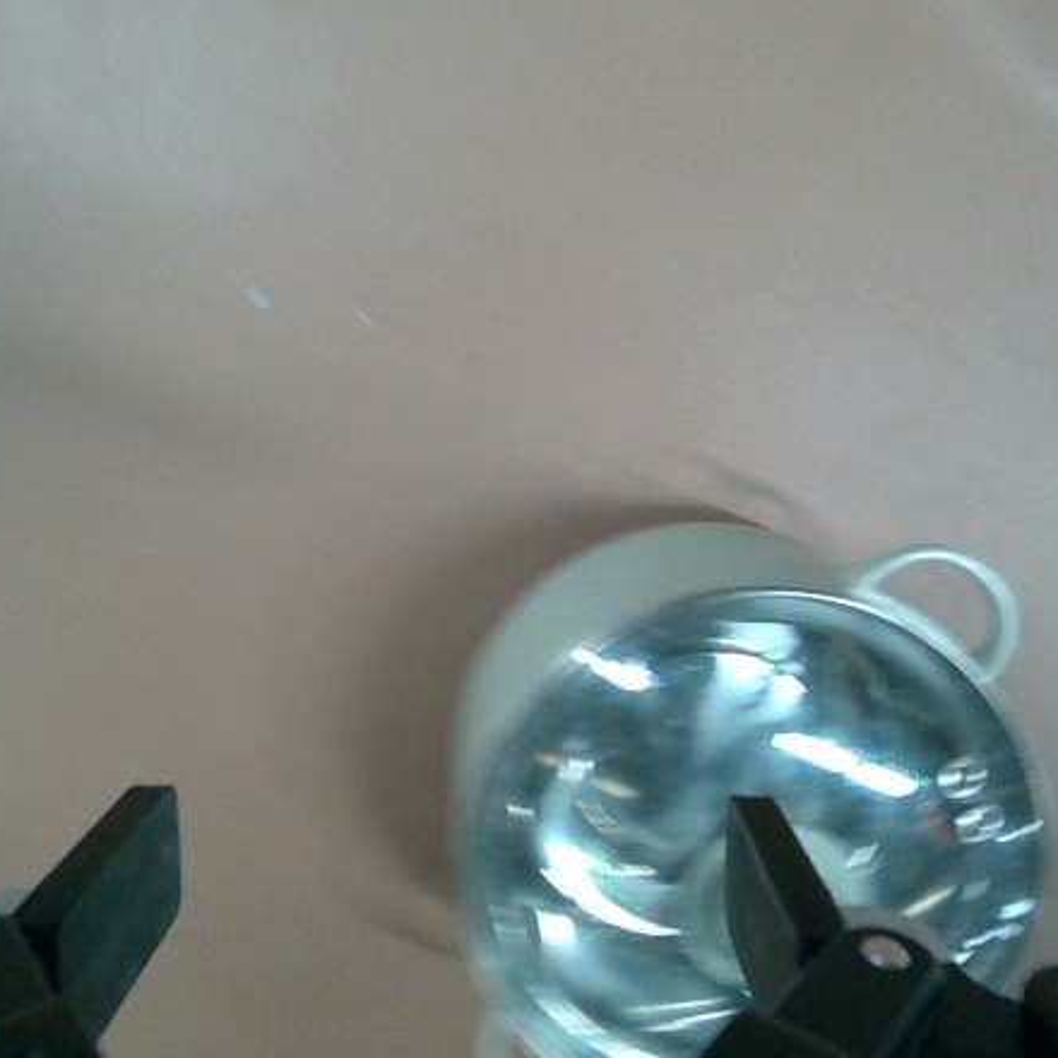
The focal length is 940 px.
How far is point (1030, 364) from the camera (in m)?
0.48
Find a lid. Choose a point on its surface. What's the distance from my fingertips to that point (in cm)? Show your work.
Where the fingertips would meet: at (454, 843), depth ≈ 16.4 cm
Lid: at (801, 698), depth ≈ 42.4 cm
Forward = object depth − fingertip depth = 42.4 − 16.4 = 26.0 cm
Right of the fingertips ≈ 14.2 cm
Down from the fingertips ≈ 3.2 cm
Distance = √(forward² + right² + down²) = √(26.0² + 14.2² + 3.2²) = 29.8 cm
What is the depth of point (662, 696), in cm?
42.8
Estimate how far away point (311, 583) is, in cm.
49.6
